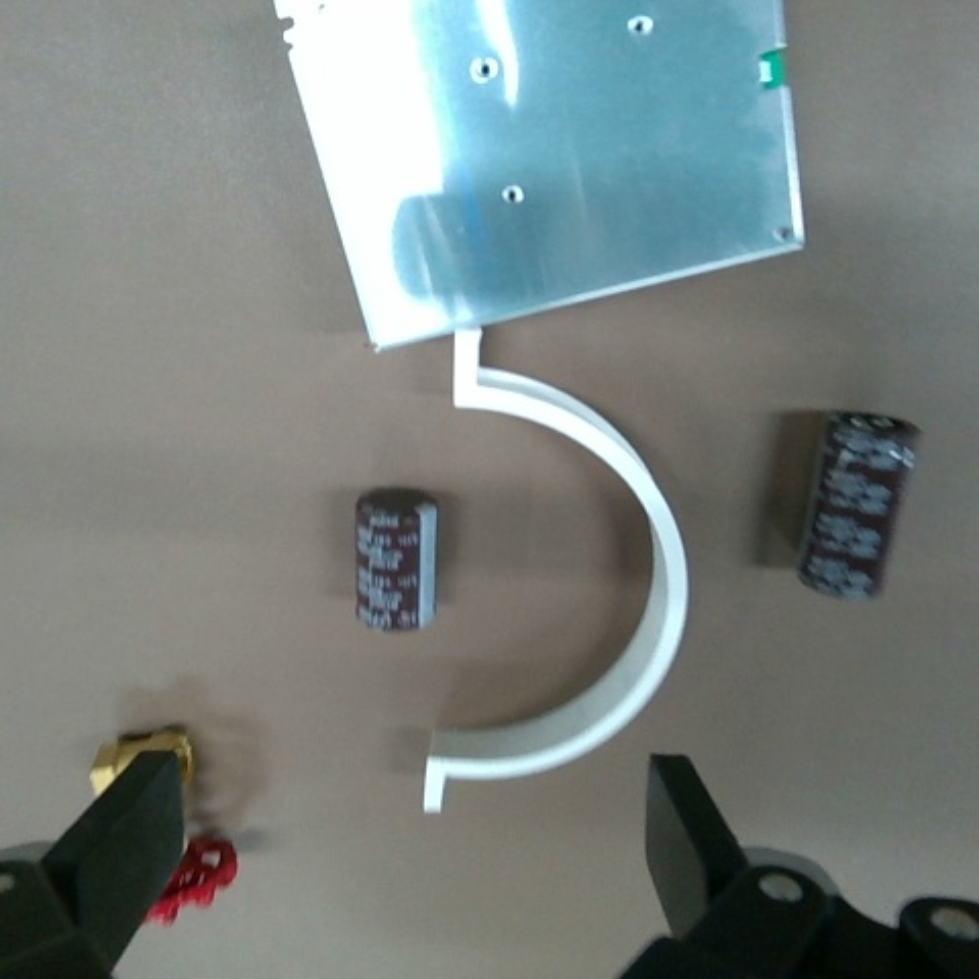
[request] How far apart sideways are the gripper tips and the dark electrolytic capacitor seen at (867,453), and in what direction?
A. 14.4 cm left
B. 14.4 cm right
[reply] B.
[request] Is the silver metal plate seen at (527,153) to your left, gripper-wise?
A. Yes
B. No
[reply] B.
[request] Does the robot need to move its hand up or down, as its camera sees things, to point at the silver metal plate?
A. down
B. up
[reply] B.
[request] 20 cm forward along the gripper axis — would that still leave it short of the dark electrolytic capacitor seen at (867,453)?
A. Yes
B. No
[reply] B.
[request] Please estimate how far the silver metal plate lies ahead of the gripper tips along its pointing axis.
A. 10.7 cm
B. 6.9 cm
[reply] B.
